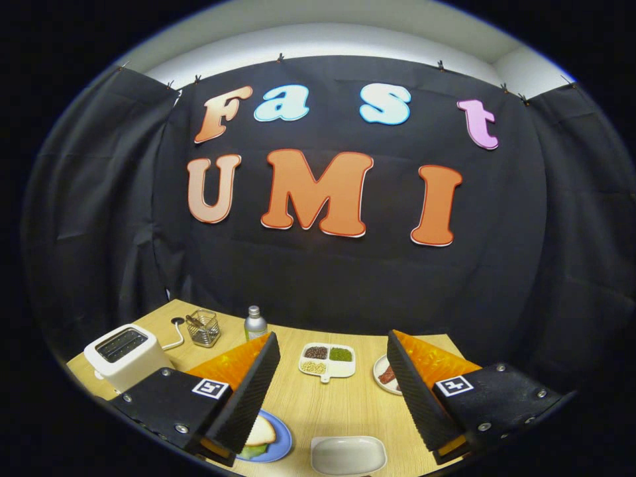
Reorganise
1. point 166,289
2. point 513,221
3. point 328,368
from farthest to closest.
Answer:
point 166,289
point 513,221
point 328,368

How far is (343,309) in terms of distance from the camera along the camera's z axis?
29.14 inches

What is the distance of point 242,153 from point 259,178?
6.16 inches

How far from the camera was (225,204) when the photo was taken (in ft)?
2.598

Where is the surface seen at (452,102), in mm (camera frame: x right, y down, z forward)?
(517, -639, 565)

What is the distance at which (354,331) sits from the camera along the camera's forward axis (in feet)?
2.437

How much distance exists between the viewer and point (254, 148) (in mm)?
734

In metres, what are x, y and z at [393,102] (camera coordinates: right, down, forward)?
(0.265, -0.584, 0.614)

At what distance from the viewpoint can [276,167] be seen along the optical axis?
2.356 feet

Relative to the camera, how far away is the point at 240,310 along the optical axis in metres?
0.861

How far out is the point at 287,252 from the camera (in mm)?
756

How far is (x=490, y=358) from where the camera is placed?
61.5 centimetres

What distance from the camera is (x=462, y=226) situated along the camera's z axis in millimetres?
625

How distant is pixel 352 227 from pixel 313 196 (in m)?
0.172

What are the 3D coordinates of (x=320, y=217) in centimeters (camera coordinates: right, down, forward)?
(0.7, -7.9, 70.9)

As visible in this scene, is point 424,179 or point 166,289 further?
point 166,289

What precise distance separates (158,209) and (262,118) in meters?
0.713

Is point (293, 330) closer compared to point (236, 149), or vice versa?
point (293, 330)

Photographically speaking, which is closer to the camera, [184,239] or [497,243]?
[497,243]

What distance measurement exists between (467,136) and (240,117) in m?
0.906

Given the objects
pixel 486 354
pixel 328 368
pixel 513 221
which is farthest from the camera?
pixel 486 354

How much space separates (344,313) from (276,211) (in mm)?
479

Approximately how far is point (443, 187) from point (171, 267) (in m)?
1.286
